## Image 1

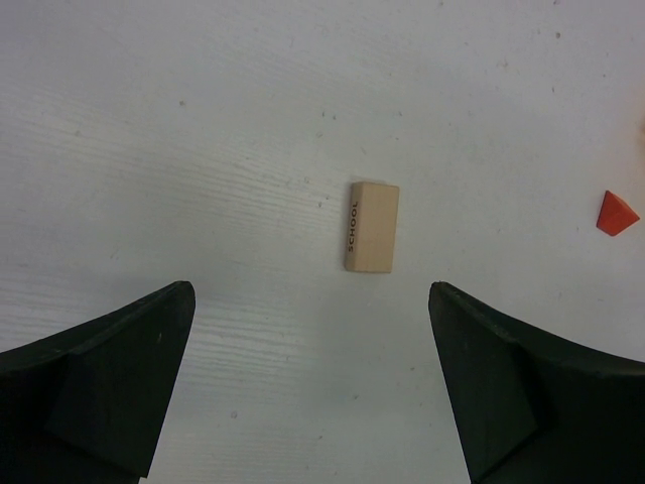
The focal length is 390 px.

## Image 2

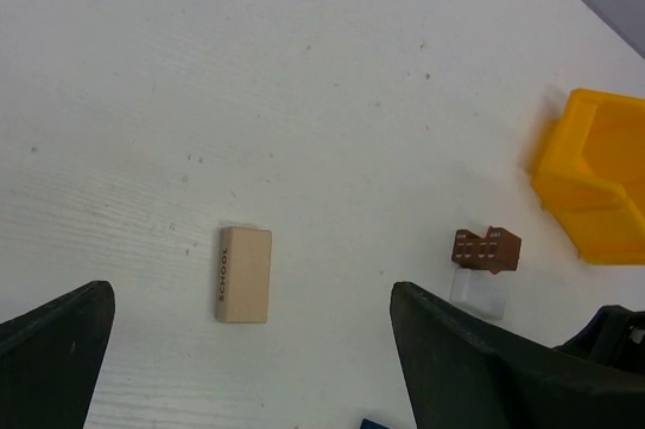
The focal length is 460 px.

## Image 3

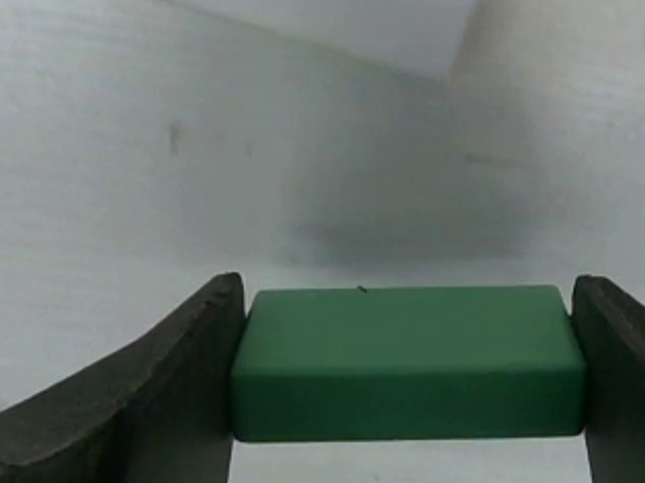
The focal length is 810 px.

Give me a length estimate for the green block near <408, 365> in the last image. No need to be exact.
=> approximately 5 centimeters
